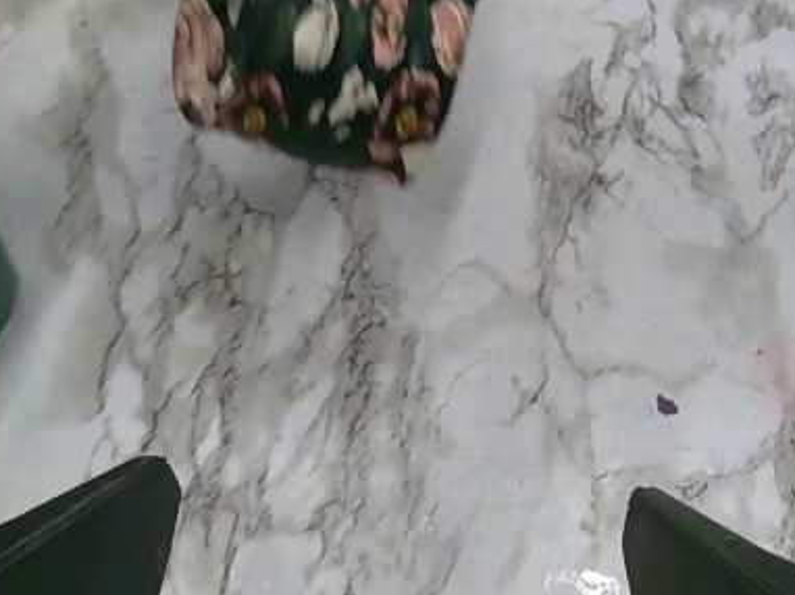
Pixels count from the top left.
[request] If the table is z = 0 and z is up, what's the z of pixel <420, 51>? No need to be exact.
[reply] It's 12 cm up.
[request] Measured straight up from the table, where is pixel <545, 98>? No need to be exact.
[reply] Its height is 0 cm.
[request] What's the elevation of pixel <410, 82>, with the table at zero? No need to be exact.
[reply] Its height is 11 cm.
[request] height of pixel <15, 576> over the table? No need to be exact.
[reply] It's 18 cm up.
